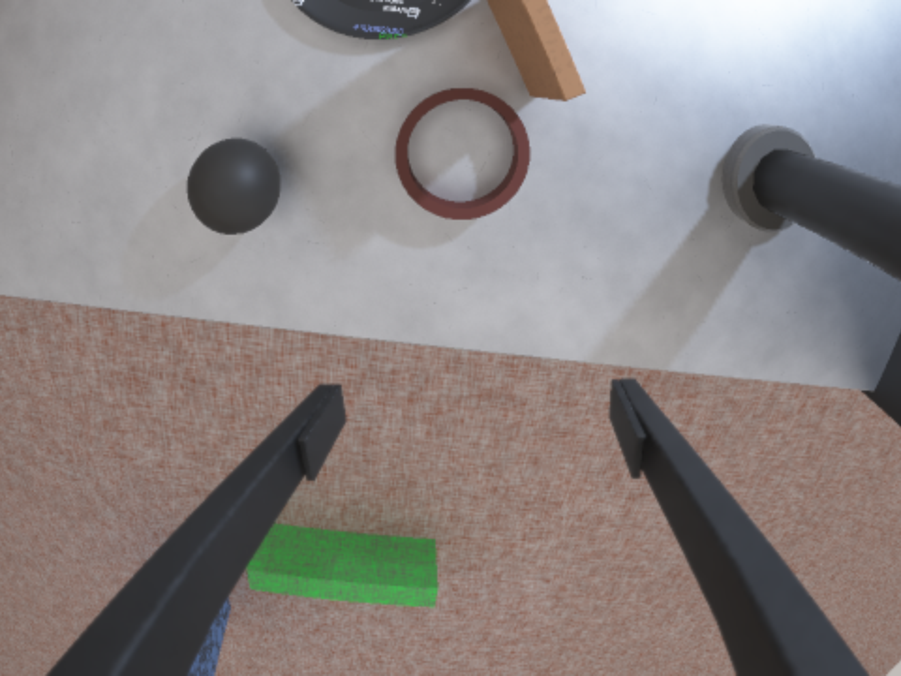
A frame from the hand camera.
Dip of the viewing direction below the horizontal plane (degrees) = 64
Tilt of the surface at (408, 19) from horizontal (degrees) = 25
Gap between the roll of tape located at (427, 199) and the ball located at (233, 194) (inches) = 3
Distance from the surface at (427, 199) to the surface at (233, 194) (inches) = 5
